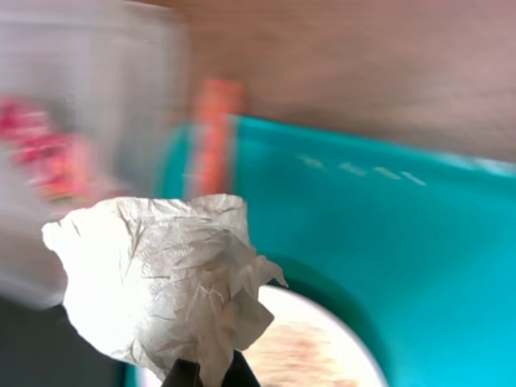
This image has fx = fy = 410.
The lateral correction needed for the crumpled paper ball at [162, 286] is to the left.
In the wrist camera image, pointing straight at the crumpled paper ball at [162, 286] requires the gripper to move up.
